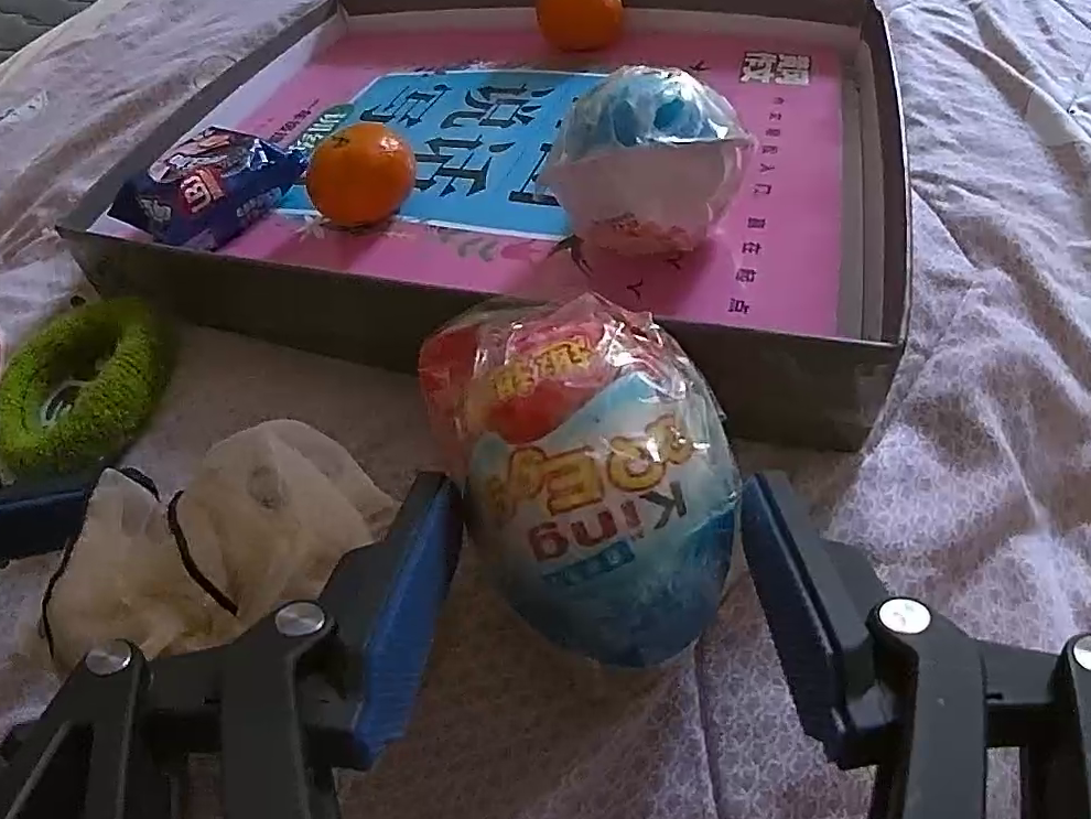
- If the image is read out row by row starting from the top, is the glossy plastic-wrapped egg at (601, 502) reached before the wrapped blue-white egg at (654, 154)?
- No
- Would the shallow cardboard tray at (876, 380) get closer to the centre if the camera's view shifted left?
- No
- To swap the blue snack packet at (209, 195) and the wrapped blue-white egg at (654, 154), which way should someone at the camera slide the blue snack packet at (209, 195), right or left?
- Right
- Tap the glossy plastic-wrapped egg at (601, 502) on its left side, camera view. Does the glossy plastic-wrapped egg at (601, 502) end up farther or closer, relative to the blue snack packet at (209, 195)?
- Farther
- Dragging both straight at the camera, does the glossy plastic-wrapped egg at (601, 502) reach it after the wrapped blue-white egg at (654, 154)?
- No
- Raising the minimum range of a depth filter until one of the blue snack packet at (209, 195) or the glossy plastic-wrapped egg at (601, 502) is dropped, which goes first?
- The glossy plastic-wrapped egg
